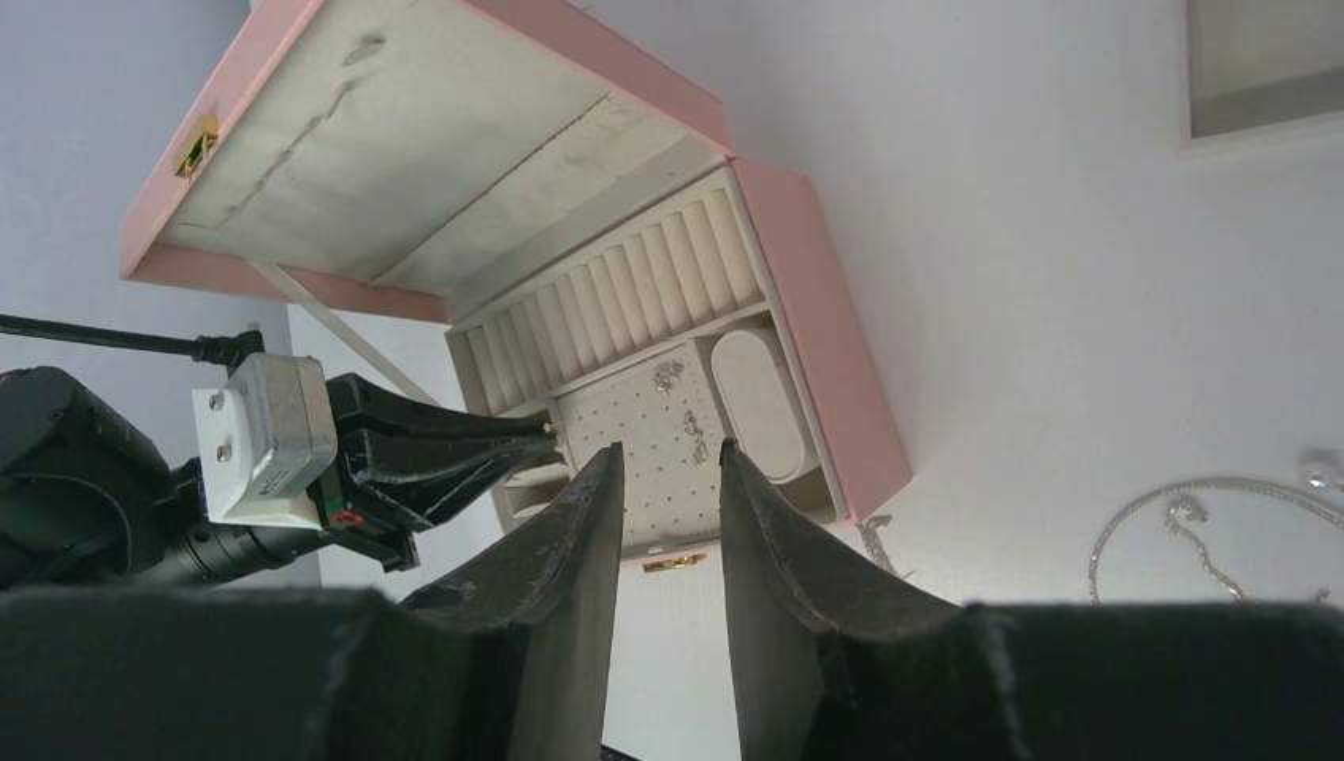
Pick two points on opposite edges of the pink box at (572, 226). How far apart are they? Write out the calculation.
Physical span ≈ 29.5 cm
Opposite edges: (204, 85), (862, 338)
Apparent span = sqrt((862 - 204)^2 + (338 - 85)^2) = 705 px
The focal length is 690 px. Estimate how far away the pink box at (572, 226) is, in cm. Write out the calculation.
Depth = focal length * physical span / apparent span = 690 * 29.5 / 705 = 28.9 cm
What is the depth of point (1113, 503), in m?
0.304
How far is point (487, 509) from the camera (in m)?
0.561
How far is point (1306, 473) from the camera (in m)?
0.265
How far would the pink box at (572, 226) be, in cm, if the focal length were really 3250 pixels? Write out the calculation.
Depth = focal length * physical span / apparent span = 3250 * 29.5 / 705 = 136.0 cm
